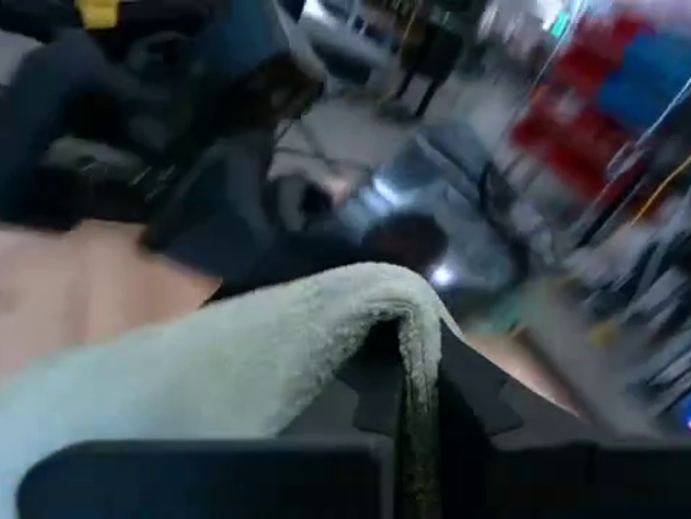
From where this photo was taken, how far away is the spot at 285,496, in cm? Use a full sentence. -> From the lens, the spot at 285,496 is about 3.4 centimeters away.
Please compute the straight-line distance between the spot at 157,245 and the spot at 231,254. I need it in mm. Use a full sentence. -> The estimated distance from the spot at 231,254 to the spot at 157,245 is 31 millimeters.
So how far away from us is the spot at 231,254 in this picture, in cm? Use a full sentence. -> Looking through the camera, the spot at 231,254 is about 19.6 centimeters away.
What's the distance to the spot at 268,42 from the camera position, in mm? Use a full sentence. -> The estimated depth of the spot at 268,42 from the camera is 203 millimeters.
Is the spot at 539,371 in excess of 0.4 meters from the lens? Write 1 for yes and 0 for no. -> 1
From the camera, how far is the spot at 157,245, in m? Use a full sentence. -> Measured from the camera, the spot at 157,245 is 0.197 meters away.
